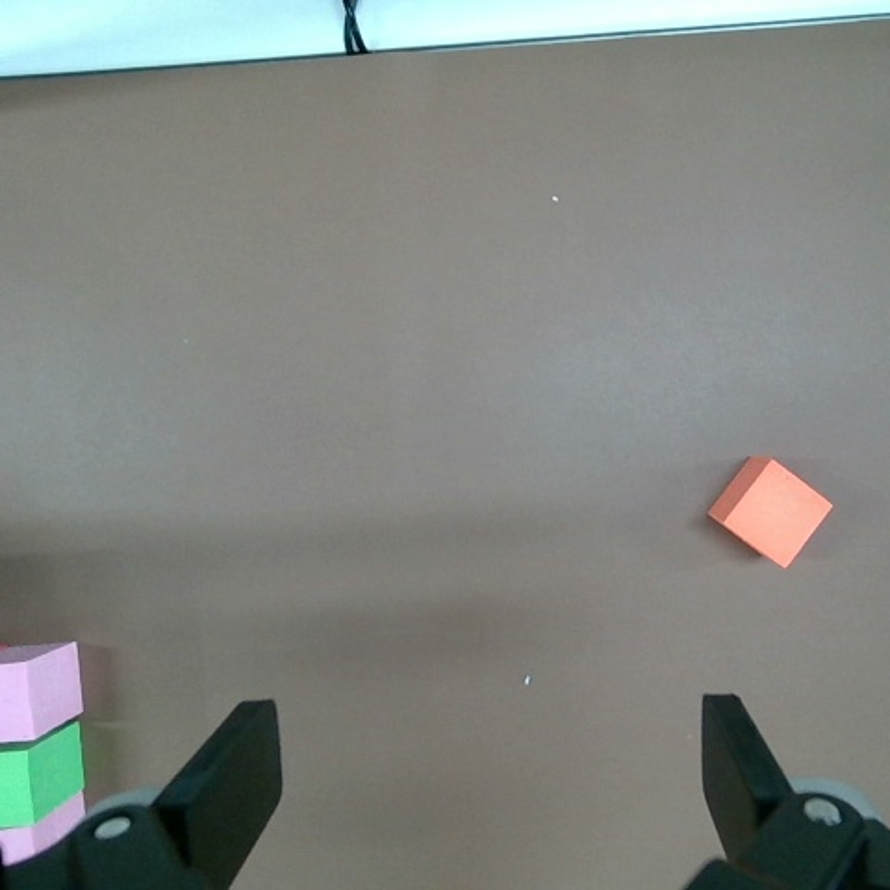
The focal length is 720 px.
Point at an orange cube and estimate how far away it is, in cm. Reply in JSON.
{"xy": [766, 508], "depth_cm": 54.3}
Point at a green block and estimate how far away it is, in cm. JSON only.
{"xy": [8, 783], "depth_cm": 55.4}
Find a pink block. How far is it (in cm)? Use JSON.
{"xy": [17, 694], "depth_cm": 56.0}
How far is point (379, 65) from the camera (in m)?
0.603
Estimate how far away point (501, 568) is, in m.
0.608
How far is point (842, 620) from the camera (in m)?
0.601
